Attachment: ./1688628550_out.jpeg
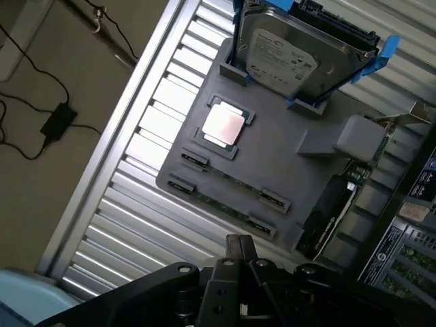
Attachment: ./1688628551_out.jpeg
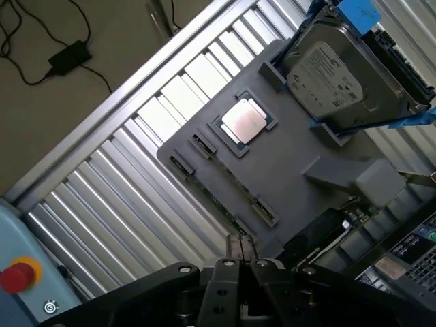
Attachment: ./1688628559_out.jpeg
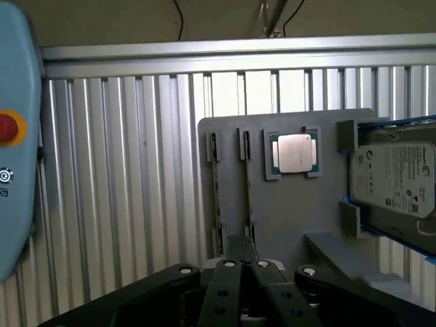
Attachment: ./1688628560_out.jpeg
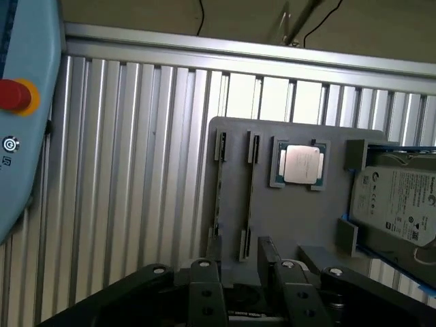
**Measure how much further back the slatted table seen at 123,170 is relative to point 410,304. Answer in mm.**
238 mm.

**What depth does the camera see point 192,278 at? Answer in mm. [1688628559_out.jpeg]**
100 mm.

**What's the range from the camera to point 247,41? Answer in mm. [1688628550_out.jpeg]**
239 mm.

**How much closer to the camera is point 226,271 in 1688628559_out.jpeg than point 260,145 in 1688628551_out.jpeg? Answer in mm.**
225 mm.

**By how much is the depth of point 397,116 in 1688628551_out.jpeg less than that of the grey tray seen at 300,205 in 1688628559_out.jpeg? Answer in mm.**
113 mm.

